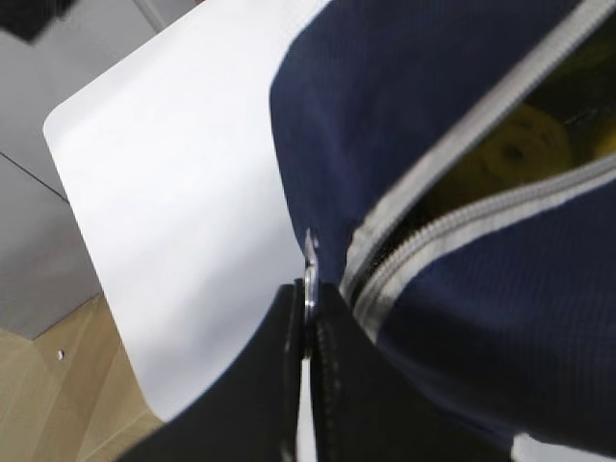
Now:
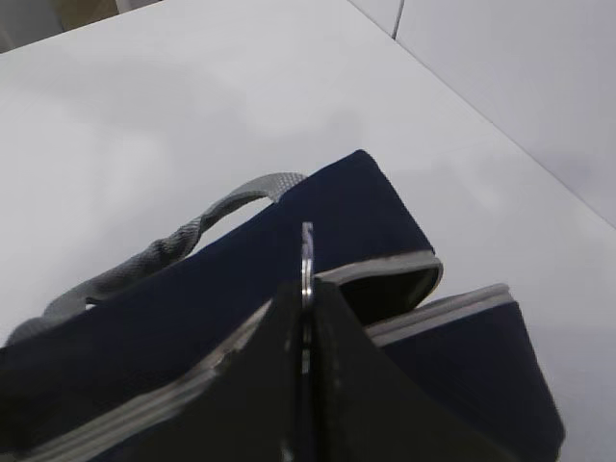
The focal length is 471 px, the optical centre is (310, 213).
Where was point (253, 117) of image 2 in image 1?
out of view
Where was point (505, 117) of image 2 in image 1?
out of view
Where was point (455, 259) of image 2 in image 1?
out of view
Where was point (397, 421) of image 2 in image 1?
on the gripper
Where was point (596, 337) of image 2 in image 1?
out of view
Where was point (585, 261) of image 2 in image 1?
out of view
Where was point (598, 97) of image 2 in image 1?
out of view
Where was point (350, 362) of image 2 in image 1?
on the gripper
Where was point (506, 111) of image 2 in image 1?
out of view
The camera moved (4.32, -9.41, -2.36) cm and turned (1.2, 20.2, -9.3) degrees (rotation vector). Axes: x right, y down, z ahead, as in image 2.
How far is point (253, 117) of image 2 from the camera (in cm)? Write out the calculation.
Match in image 1: out of view, so can't triangulate
Depth ≈ 51.6 cm
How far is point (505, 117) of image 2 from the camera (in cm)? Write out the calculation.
Match in image 1: out of view, so can't triangulate
Depth ≈ 50.2 cm
